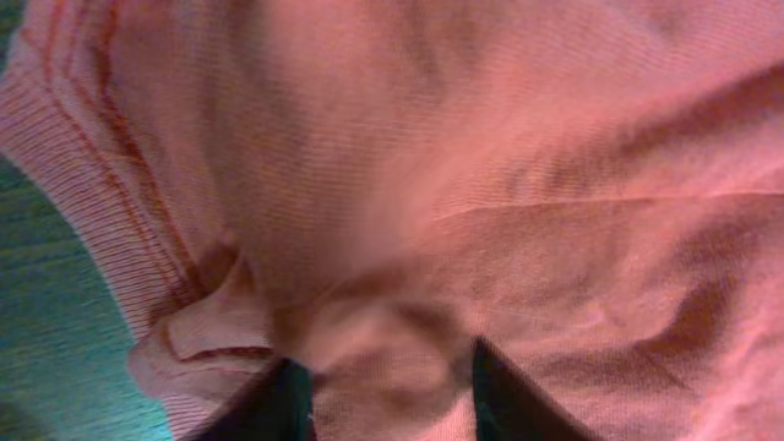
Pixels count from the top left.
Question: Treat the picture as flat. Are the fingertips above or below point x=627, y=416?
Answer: above

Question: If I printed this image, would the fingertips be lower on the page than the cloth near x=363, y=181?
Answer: yes

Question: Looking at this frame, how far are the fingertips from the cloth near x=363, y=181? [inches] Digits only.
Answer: 1.8

